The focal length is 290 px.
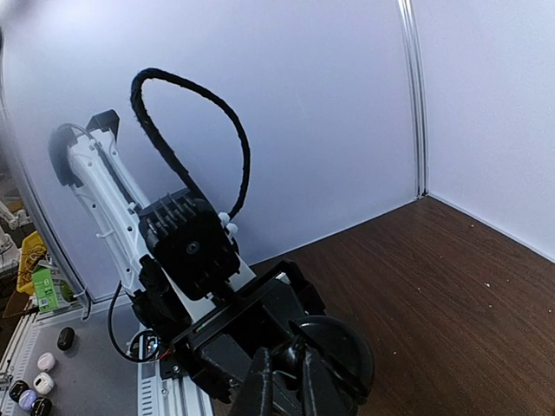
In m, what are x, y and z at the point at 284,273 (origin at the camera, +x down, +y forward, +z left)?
(0.045, 0.194, -0.002)

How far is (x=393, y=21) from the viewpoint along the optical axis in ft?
2.097

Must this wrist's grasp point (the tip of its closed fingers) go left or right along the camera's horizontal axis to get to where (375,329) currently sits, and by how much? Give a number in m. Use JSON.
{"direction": "right", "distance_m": 0.155}

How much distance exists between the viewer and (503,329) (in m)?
0.357

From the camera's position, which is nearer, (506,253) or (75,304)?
(506,253)

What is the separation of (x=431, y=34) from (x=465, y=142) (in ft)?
0.973

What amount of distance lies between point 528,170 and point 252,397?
2.279ft

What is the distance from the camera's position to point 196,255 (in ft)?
0.451

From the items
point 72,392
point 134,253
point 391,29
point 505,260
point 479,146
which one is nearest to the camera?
point 134,253

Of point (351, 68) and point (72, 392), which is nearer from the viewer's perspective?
point (72, 392)

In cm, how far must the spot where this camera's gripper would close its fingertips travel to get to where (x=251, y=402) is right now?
3.3

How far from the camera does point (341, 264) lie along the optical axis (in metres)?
0.620

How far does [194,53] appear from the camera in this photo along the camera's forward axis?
527mm

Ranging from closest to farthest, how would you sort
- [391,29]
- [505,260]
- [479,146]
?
[505,260] < [479,146] < [391,29]

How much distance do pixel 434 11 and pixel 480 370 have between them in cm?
77.5

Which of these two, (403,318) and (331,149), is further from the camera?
(331,149)

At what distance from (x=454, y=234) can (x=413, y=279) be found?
0.193 m

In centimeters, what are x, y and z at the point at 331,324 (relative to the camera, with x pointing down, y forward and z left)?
(5.0, 11.7, -2.1)

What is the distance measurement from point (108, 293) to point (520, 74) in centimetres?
107.6

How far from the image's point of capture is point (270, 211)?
2.344ft

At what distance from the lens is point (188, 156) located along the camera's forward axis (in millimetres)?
602

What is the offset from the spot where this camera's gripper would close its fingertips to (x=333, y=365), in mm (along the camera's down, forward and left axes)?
(9, 12, -19)

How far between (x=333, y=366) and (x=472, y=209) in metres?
0.754

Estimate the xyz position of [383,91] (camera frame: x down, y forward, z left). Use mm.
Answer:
(-303, 706, -269)

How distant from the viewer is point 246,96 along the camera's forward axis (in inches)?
23.56

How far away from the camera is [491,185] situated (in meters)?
0.597

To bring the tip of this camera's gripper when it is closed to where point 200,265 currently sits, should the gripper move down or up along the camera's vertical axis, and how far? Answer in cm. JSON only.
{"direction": "up", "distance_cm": 2.5}
